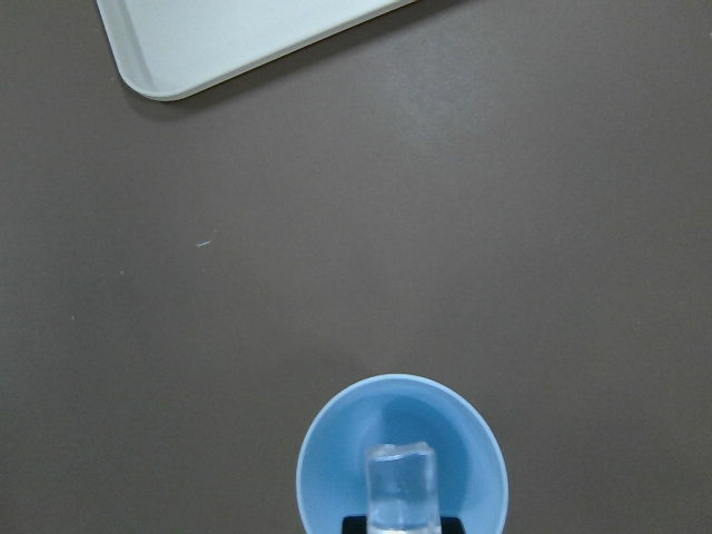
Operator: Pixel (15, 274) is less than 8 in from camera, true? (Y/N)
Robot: N.
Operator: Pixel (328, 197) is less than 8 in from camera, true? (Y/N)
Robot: N.
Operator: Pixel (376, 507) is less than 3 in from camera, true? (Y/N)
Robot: N.
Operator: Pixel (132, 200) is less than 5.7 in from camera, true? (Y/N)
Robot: N.
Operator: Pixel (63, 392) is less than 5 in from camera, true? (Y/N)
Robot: N.
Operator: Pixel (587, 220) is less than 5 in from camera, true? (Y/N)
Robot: N.
